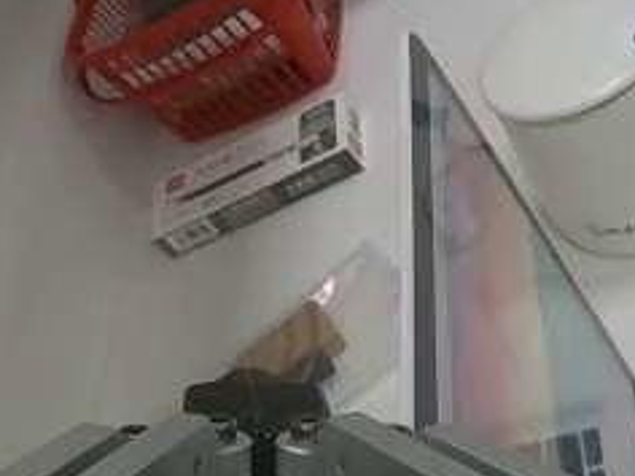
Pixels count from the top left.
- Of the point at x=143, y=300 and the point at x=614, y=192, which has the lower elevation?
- The point at x=143, y=300.
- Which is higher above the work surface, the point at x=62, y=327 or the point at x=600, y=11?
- The point at x=600, y=11.
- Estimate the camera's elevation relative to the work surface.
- 38.4 centimeters.
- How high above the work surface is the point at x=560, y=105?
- 9.6 centimeters.
